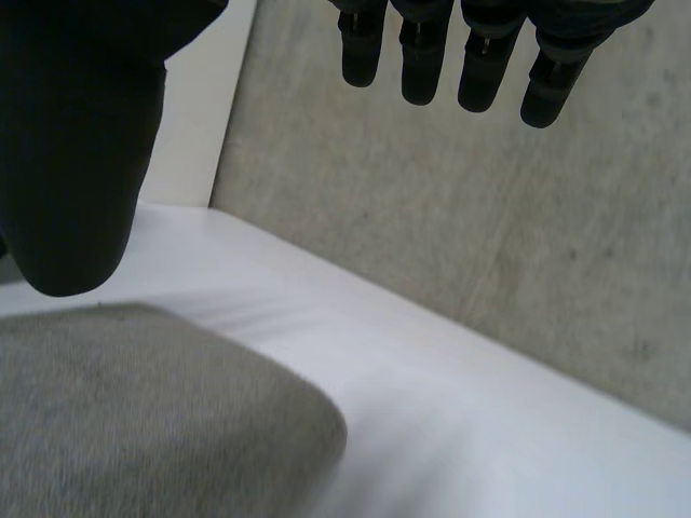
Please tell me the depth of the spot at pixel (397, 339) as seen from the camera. Roughly 50.0 cm
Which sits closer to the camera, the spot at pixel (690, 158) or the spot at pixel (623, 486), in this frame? The spot at pixel (623, 486)
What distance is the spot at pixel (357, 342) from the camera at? Roughly 45.5 cm
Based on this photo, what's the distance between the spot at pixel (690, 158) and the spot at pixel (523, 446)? Roughly 38.9 cm
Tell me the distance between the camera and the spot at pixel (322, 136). Roughly 75.0 cm
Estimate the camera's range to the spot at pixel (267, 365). Roughly 32.5 cm
